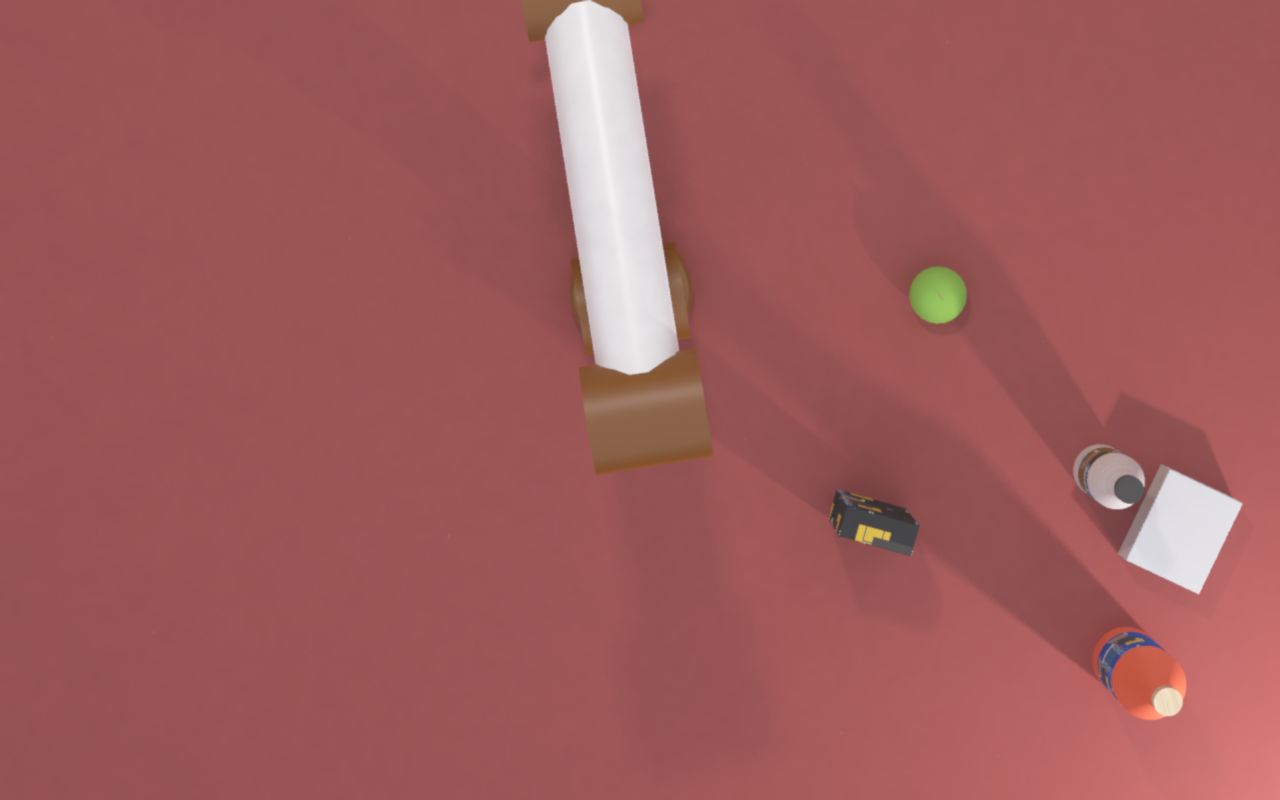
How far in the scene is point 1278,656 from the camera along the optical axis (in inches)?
147.84

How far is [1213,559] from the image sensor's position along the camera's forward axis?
3683mm

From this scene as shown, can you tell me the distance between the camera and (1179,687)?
11.623ft

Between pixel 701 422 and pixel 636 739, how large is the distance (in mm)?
756

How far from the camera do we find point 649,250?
3.142m

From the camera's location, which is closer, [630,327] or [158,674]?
[630,327]

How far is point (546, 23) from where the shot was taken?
3.175m

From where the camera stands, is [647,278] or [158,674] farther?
[158,674]

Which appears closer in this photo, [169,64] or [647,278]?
[647,278]

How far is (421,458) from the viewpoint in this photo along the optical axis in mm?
3739

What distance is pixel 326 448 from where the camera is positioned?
3738mm

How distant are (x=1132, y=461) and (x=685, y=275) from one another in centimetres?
53.8

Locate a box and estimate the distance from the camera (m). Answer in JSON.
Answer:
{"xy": [873, 522], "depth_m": 3.556}

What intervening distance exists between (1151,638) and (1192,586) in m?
0.076

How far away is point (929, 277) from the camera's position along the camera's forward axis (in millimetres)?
3674

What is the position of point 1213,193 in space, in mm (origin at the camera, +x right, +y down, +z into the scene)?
(649, -234, 3719)

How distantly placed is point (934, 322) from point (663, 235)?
1.055 ft

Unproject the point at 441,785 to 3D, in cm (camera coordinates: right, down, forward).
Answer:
(-22.7, 44.2, 376.4)
